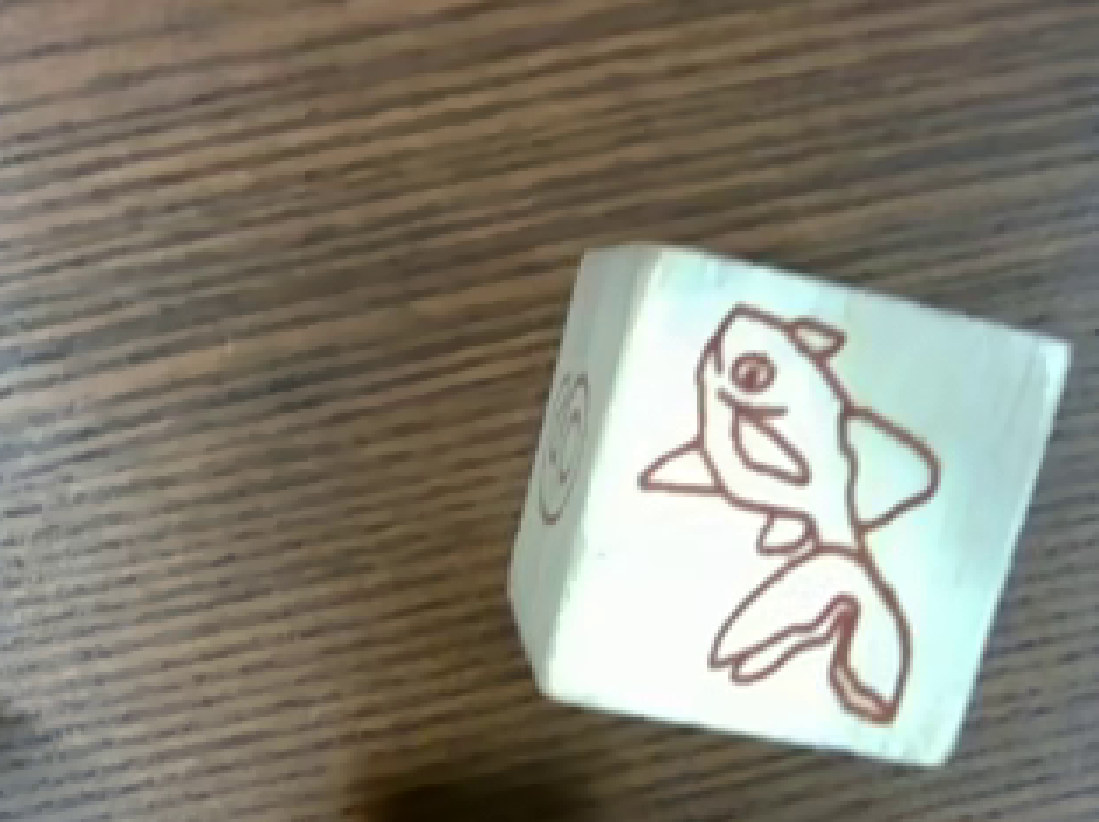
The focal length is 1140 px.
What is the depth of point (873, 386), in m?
0.073
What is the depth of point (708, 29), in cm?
9.7
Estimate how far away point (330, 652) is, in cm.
10.4
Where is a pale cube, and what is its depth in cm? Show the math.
Pixel: (796, 421)
Endpoints: (727, 728), (830, 285)
Apparent size = √((830 - 727)² + (728 - 285)²) = 455 px
Physical size ≈ 3.0 cm
Depth = focal length · physical size / apparent size = 1140 · 3.0 / 455 = 7.5 cm
